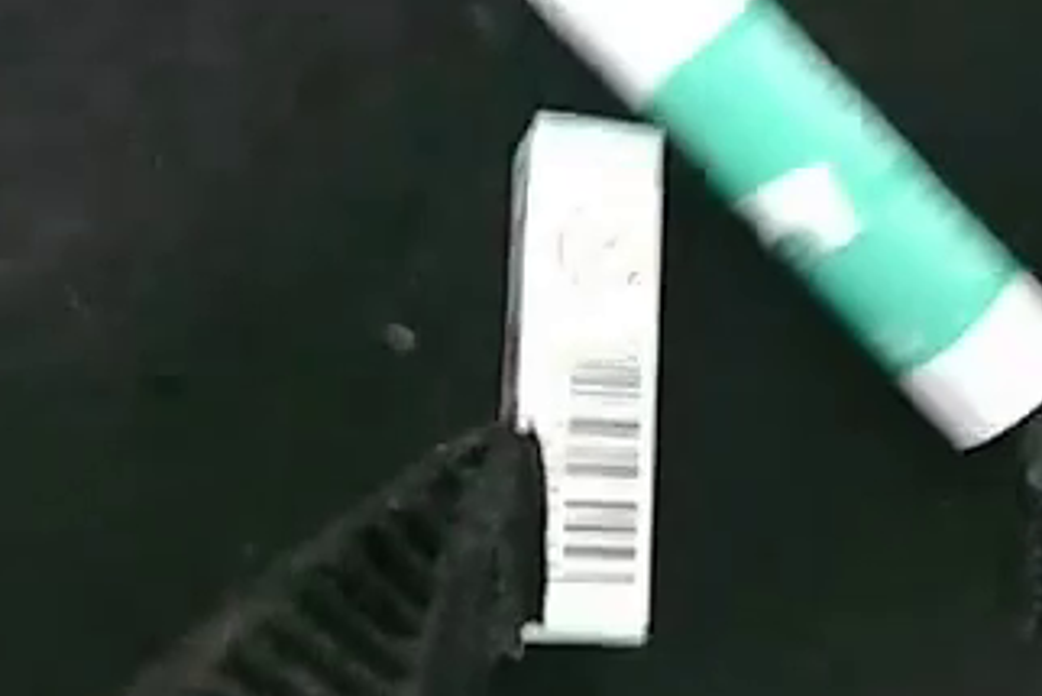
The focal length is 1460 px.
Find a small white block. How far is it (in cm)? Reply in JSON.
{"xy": [584, 373], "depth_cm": 16.2}
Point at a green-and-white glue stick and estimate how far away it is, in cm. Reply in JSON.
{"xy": [804, 160], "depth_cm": 17.5}
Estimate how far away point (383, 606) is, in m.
0.107
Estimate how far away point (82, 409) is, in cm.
16.4
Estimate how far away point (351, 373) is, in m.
0.171
